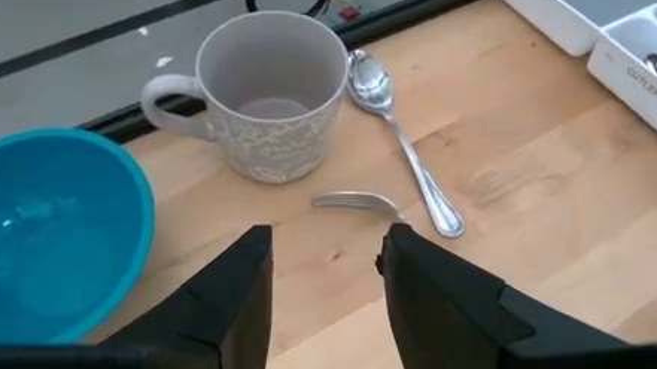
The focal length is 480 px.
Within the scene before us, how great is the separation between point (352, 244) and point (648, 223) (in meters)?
0.227

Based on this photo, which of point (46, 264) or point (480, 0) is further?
point (480, 0)

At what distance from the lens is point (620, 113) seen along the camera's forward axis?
442mm

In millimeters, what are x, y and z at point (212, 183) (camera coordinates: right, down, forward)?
(-92, -1, 374)

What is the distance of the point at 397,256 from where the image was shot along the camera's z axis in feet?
0.312

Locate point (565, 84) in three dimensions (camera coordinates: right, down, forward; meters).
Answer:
(0.213, -0.092, 0.456)

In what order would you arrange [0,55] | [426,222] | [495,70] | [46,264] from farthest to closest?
[0,55] → [495,70] → [426,222] → [46,264]

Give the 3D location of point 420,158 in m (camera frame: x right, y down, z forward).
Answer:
(0.074, -0.021, 0.402)

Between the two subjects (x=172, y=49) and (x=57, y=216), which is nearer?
(x=57, y=216)

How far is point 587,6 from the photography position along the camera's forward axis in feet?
1.663

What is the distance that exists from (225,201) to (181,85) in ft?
0.321

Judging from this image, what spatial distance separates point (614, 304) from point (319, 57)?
268mm

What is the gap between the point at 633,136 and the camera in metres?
0.431

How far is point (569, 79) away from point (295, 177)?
27.4cm

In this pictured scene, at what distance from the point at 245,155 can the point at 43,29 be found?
65.15 inches

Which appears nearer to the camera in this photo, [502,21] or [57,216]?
[57,216]

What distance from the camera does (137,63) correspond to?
60.63 inches

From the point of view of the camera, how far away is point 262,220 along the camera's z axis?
0.361 meters

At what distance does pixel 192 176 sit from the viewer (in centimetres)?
37.5

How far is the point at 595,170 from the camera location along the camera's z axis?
0.410 m

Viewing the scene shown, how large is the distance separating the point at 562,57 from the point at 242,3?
1.465 metres

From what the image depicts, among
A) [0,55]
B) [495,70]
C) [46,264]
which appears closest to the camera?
[46,264]

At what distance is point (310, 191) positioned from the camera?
0.378 metres
